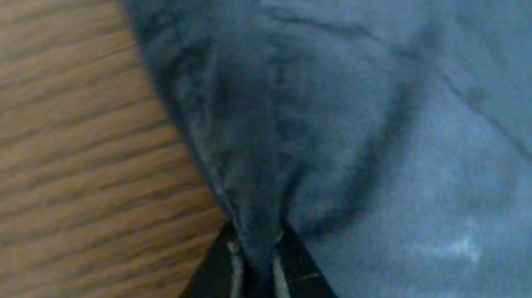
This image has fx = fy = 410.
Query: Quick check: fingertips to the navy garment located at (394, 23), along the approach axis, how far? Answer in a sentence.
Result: In the gripper's forward direction, the gap from the tips to the navy garment measures 4 cm.
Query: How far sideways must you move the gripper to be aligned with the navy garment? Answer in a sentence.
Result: With respect to the gripper tips, the lateral displacement of the navy garment is 4 cm to the right.
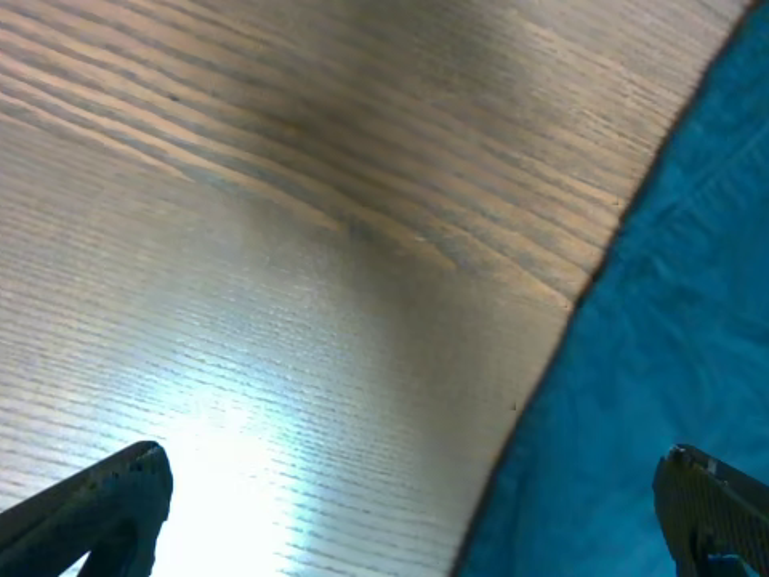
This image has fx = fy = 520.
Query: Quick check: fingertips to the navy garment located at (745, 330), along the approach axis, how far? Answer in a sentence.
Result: In the gripper's forward direction, the gap from the tips to the navy garment measures 20 cm.
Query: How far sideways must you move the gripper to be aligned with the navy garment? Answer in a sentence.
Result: With respect to the gripper tips, the lateral displacement of the navy garment is 20 cm to the right.
